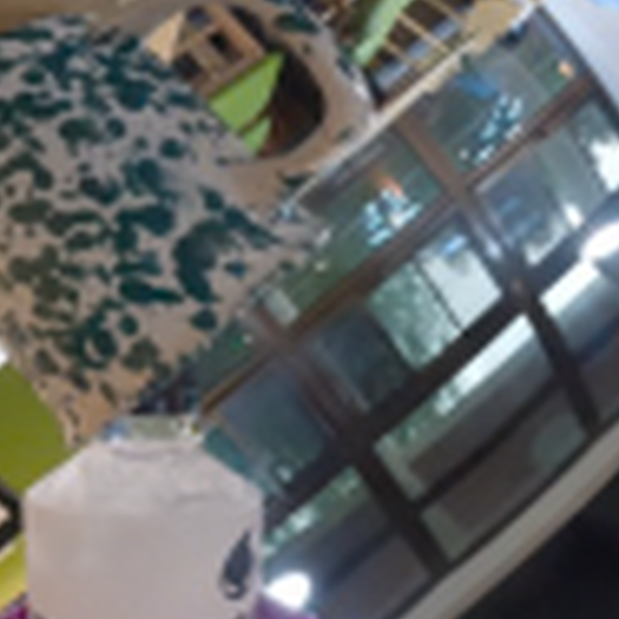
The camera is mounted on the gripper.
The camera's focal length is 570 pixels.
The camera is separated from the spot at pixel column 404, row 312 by 297.5 centimetres.
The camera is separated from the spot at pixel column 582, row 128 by 322.1 centimetres.
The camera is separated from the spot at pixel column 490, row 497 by 307.8 centimetres.
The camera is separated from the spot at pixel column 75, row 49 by 18.0 centimetres.
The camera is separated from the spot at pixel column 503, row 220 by 309.7 centimetres.
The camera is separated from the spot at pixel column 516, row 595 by 289.6 centimetres.
